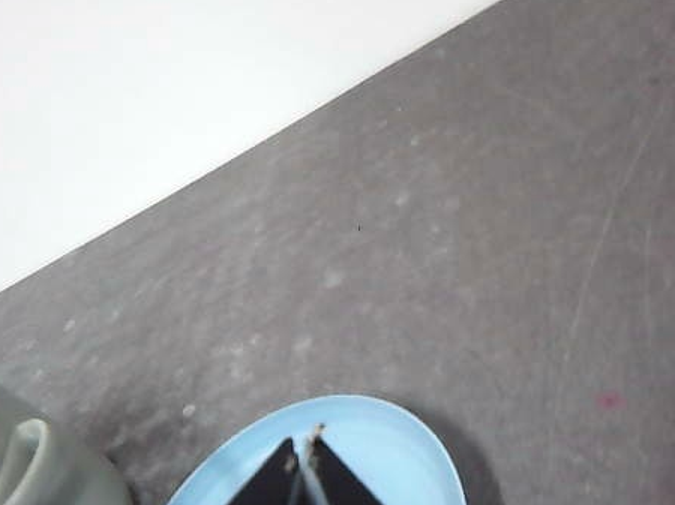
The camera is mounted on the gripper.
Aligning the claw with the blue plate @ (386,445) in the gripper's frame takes 4.5 cm right and 11.8 cm down.
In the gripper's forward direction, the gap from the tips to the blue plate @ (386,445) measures 19.7 cm.
